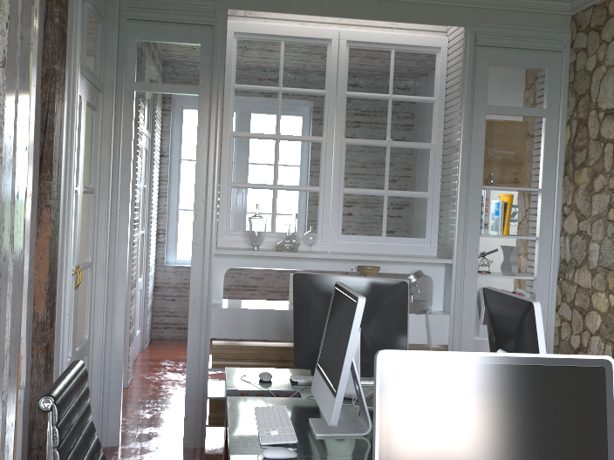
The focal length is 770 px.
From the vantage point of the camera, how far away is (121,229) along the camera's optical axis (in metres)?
4.60

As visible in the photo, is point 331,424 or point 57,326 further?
point 57,326

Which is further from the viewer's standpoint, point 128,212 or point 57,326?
point 128,212

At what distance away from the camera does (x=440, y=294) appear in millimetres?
5037

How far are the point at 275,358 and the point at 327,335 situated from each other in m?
1.98

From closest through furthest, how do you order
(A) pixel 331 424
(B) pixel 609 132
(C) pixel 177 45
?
(A) pixel 331 424, (B) pixel 609 132, (C) pixel 177 45

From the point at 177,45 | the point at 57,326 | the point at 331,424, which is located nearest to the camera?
the point at 331,424

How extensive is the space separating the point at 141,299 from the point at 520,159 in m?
4.03

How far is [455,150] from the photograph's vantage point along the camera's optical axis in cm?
487

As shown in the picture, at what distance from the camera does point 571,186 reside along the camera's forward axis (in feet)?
15.6

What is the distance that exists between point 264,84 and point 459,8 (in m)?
1.32

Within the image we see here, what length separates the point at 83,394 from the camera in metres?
2.11

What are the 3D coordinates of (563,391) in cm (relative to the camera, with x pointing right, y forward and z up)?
(50, 151, -32)

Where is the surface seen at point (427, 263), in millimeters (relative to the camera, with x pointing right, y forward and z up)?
(785, 5020, -218)

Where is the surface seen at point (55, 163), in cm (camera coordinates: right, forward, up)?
(-99, 303, 26)

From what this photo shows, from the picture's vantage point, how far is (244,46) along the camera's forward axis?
500cm

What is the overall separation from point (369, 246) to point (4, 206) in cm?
297

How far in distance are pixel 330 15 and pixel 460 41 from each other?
85cm

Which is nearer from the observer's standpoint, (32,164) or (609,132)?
(32,164)

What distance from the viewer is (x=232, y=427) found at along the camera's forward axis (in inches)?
102

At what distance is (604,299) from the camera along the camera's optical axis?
170 inches

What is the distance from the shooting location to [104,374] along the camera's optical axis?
15.1 ft

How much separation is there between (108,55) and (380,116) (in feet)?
5.86
